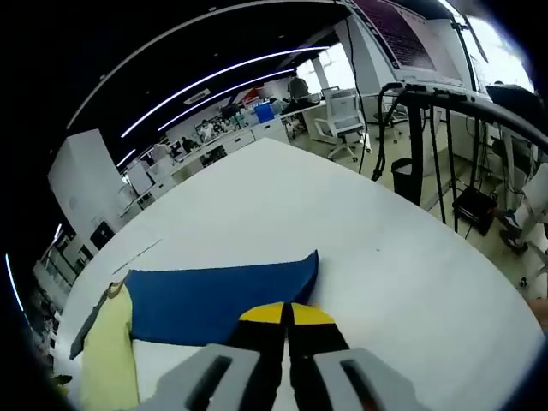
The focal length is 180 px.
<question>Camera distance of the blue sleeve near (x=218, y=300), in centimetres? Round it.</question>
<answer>20cm</answer>
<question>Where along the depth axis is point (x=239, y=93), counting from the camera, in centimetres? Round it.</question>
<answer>485cm</answer>
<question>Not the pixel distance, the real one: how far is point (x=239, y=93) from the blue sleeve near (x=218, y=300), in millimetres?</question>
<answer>6476mm</answer>
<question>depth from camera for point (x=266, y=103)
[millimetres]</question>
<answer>2086mm</answer>
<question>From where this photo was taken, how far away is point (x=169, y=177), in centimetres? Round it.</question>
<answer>192cm</answer>
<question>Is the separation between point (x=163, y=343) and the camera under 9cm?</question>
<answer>nope</answer>
